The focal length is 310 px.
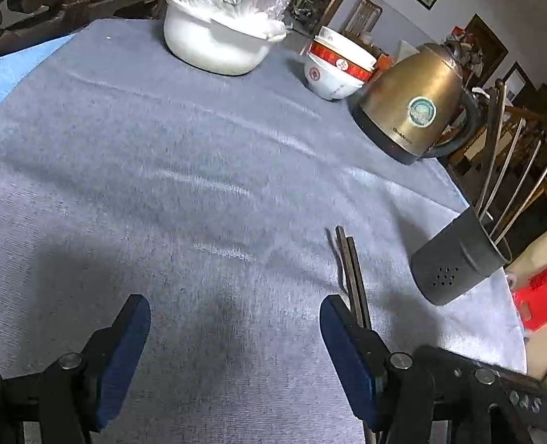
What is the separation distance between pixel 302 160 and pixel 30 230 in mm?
285

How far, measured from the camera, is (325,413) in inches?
7.13

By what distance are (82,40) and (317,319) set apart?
1.387 ft

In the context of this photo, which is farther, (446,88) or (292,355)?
(446,88)

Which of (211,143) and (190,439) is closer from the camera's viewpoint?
(190,439)

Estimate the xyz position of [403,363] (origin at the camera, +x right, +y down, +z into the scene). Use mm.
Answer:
(38, 40, 77)

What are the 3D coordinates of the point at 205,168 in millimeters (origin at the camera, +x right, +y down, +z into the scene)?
(-59, -47, 264)

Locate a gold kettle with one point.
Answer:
[415,109]

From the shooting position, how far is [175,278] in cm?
18.8

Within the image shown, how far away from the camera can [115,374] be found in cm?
7.0

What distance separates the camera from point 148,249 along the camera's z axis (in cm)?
19.0

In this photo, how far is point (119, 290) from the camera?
0.164 metres

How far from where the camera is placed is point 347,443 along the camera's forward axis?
173 millimetres

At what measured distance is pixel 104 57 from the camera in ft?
0.979

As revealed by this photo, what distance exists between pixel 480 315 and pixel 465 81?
18.147 feet

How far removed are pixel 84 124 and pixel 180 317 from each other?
185 mm

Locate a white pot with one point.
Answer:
(218, 34)

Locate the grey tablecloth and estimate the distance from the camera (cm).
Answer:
(142,196), 21.3 cm

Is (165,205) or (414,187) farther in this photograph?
(414,187)

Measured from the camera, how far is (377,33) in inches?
152.02
